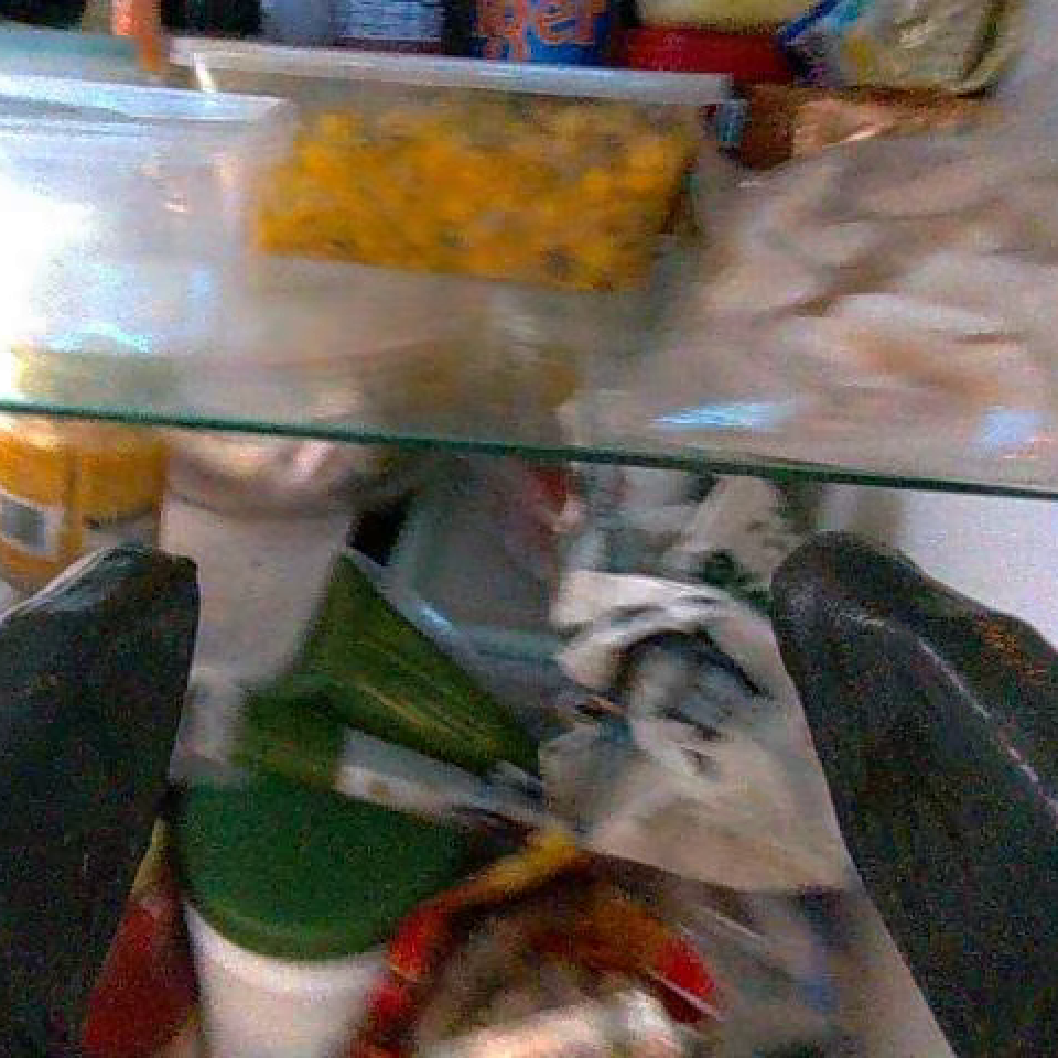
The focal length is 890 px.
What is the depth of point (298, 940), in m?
0.28
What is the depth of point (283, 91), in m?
0.25
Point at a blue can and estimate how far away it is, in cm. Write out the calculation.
Location: (519, 31)
Edge pixels: (472, 31), (609, 31)
Apparent size = 609 - 472 = 137 px
Physical size: about 5.2 cm
Depth = focal length * physical size / apparent size = 890 * 5.2 / 137 = 33.8 cm
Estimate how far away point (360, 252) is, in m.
0.28
